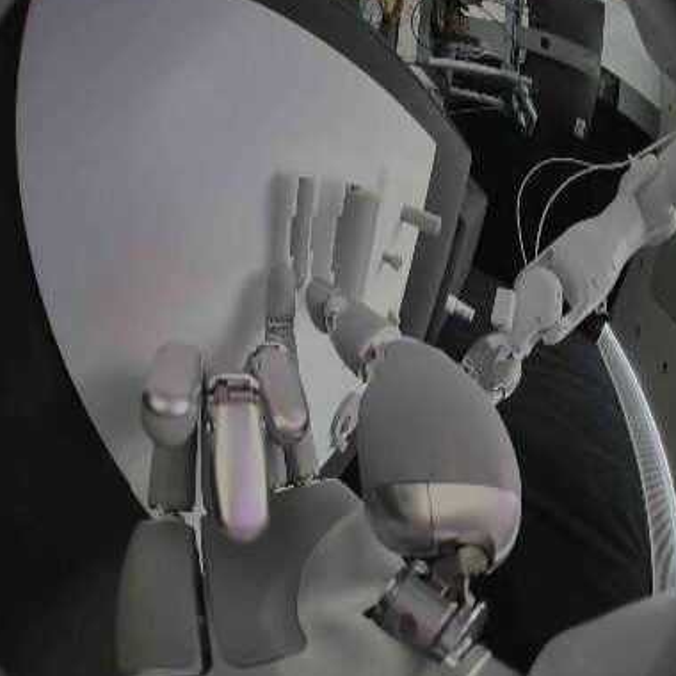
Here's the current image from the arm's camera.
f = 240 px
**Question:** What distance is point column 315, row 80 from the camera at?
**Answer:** 4.0 inches

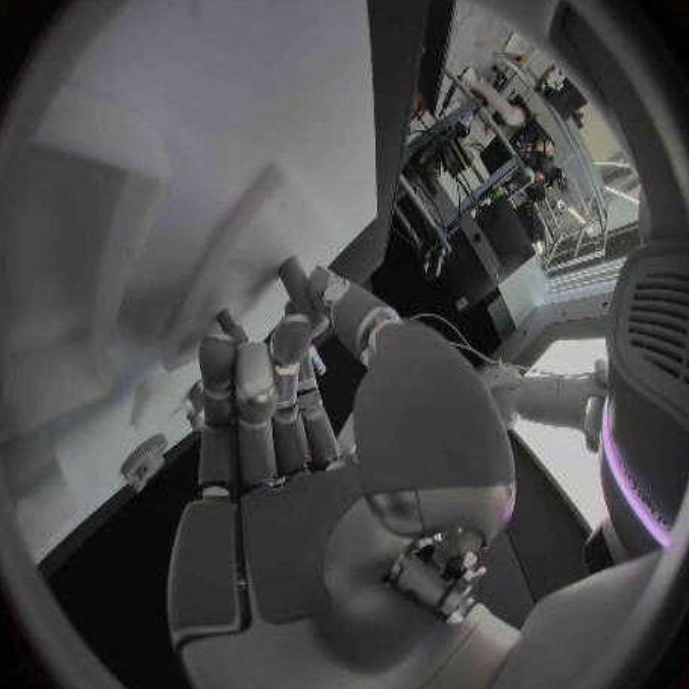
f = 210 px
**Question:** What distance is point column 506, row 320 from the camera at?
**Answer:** 107.1 inches

